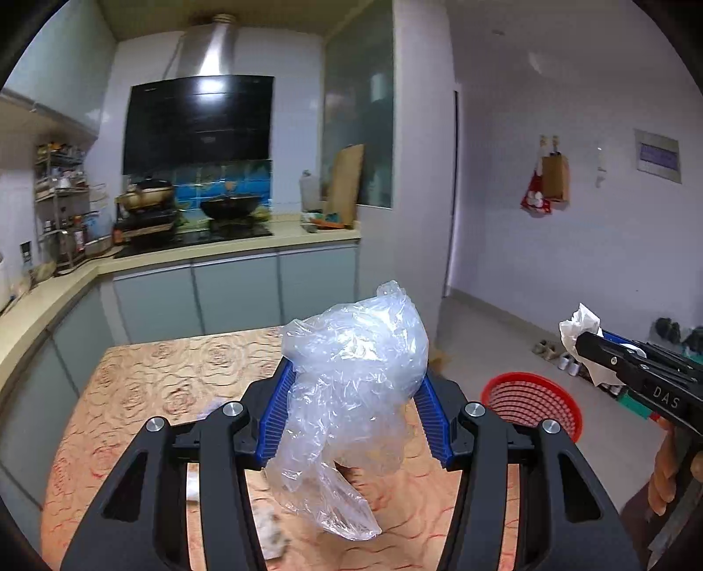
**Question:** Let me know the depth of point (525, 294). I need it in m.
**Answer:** 1.87 meters

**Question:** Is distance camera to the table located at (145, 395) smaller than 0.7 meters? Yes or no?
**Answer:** yes

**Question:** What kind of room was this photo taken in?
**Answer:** A home kitchen

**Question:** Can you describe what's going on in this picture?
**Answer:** A black gripper with blue pads holds a crumpled clear plastic bag over a table with a rose-patterned cover, while a second hand-held gripper on the right grips a white tissue near a red basket, with a kitchen counter and stove behind.

